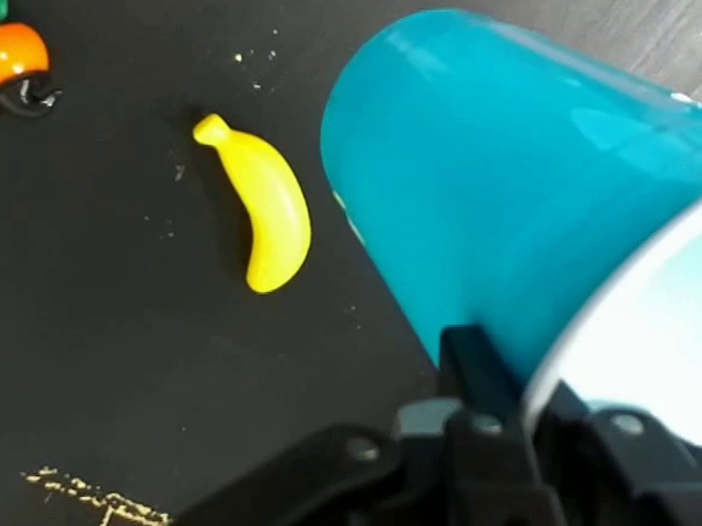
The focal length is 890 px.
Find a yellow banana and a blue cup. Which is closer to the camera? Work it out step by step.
Yellow banana: at (262, 175), depth ≈ 43.1 cm
Blue cup: at (515, 160), depth ≈ 16.7 cm
Compare the depths: 16.7 < 43.1
Answer: blue cup
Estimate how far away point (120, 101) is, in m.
0.415
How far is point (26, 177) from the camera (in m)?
0.420
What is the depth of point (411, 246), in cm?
18.8
